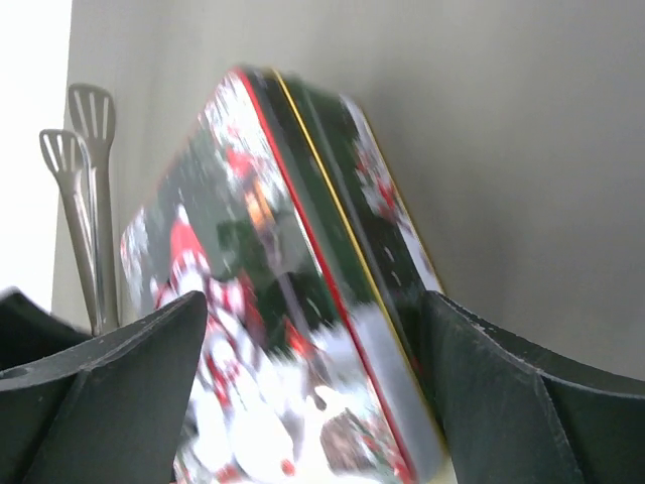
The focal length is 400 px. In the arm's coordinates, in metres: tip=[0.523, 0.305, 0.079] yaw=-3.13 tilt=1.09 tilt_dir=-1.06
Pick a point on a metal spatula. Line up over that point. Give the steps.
Metal spatula: pixel (93, 113)
Spot straight below the gripper: (312, 298)
Error right in the image ≈ -0.343 m
Error up in the image ≈ 0.160 m
Image right, in the arm's axes = (cos(yaw), sin(yaw)) = (cos(-3.13), sin(-3.13)) = (-1.000, -0.012)
Image up, in the arm's axes = (-sin(yaw), cos(yaw)) = (0.012, -1.000)
Move = error right · image right + error up · image up = -0.343 · (-1.000, -0.012) + 0.160 · (0.012, -1.000) = (0.345, -0.156) m
Target = tip + move = (0.523, 0.305) + (0.345, -0.156) = (0.868, 0.149) m
Length of the move = √(0.345² + (-0.156)²) = 0.379 m
Lined up before the move (within 0.02 m)? 0.379 ≥ 0.02, so no
